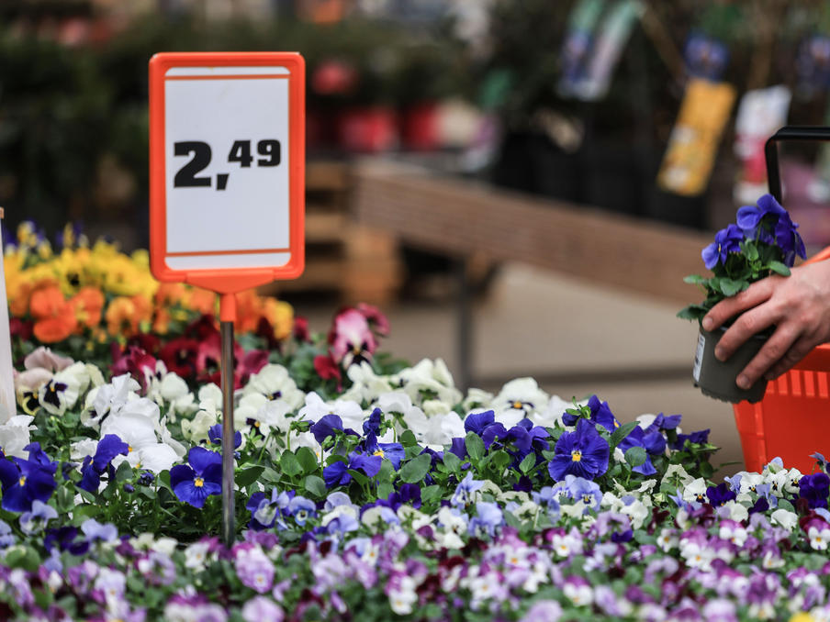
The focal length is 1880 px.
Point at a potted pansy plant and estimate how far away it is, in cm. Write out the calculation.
Location: (733, 276)
Edges: (709, 395), (768, 194)
Size in the image = sqrt((768 - 709)^2 + (395 - 194)^2) = 209 px
True size ≈ 21.6 cm
Distance = focal length * true size / size in the image = 1880 * 21.6 / 209 = 194.3 cm
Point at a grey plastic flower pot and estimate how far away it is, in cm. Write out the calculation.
Location: (727, 369)
Edges: (700, 329), (755, 401)
Size in the image = sqrt((755 - 700)^2 + (401 - 329)^2) = 91 px
True size ≈ 9.3 cm
Distance = focal length * true size / size in the image = 1880 * 9.3 / 91 = 192.1 cm
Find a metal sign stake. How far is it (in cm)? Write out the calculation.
Location: (227, 419)
Edges: (227, 294), (227, 545)
Size in the image = 545 - 294 = 251 px
True size ≈ 23.2 cm
Distance = focal length * true size / size in the image = 1880 * 23.2 / 251 = 173.8 cm
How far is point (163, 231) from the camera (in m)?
1.718
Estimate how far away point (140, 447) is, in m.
1.996
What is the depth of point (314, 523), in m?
1.783
